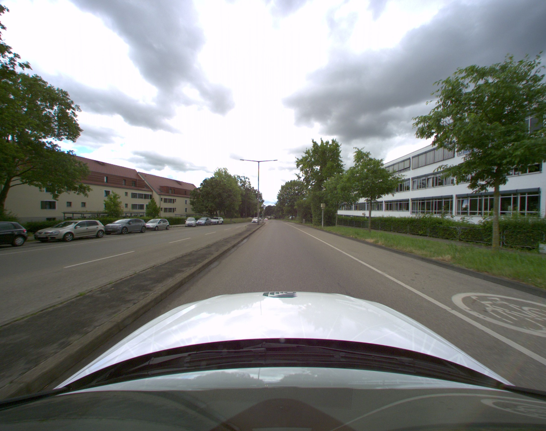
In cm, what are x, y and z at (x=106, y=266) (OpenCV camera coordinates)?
(-558, 168, 670)

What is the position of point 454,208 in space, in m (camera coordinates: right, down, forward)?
(24.10, -0.74, 27.80)

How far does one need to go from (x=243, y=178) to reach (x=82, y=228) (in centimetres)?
6536

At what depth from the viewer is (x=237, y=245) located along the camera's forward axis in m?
10.8

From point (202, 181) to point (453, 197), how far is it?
1827 inches

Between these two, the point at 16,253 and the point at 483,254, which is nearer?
the point at 483,254

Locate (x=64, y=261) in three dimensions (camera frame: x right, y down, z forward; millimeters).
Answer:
(-7823, 1721, 7535)

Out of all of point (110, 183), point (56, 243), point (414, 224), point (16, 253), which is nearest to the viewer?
point (16, 253)

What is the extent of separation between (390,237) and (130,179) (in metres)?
59.1

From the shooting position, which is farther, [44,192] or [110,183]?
[110,183]

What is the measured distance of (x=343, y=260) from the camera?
22.8ft

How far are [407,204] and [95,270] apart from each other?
142ft

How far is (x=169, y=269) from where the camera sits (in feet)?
18.4

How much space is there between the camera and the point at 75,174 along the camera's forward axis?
23649 millimetres

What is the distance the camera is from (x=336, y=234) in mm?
16249

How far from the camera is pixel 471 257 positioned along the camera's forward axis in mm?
5928

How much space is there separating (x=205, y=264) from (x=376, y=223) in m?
23.0

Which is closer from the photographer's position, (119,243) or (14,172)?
(119,243)

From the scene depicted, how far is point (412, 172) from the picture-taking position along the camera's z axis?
36327mm

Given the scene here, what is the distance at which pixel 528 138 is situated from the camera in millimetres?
5824

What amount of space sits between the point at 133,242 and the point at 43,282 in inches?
371

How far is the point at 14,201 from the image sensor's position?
3051 centimetres

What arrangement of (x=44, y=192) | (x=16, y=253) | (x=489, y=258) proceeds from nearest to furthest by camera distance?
(x=489, y=258)
(x=16, y=253)
(x=44, y=192)
